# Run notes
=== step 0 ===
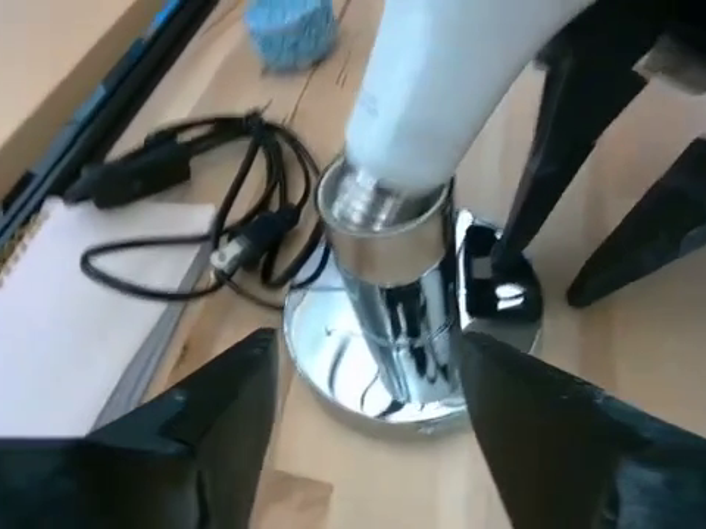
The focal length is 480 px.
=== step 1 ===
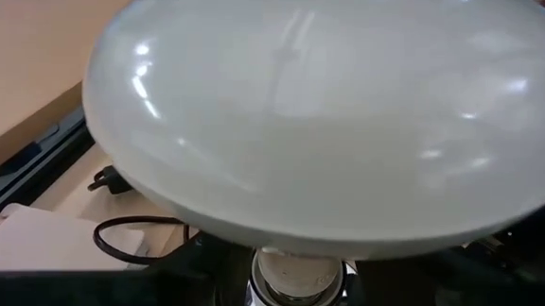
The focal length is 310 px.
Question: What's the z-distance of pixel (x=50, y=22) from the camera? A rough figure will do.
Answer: Approximately 53 centimeters

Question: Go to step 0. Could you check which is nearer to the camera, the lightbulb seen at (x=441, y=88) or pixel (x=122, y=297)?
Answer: The lightbulb seen at (x=441, y=88)

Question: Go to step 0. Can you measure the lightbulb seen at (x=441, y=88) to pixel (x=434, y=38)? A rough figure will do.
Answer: Approximately 1 centimeter

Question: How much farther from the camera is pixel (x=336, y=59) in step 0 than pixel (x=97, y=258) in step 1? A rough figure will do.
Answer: 15 centimeters

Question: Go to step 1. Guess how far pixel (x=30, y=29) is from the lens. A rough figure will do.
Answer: Approximately 50 centimeters

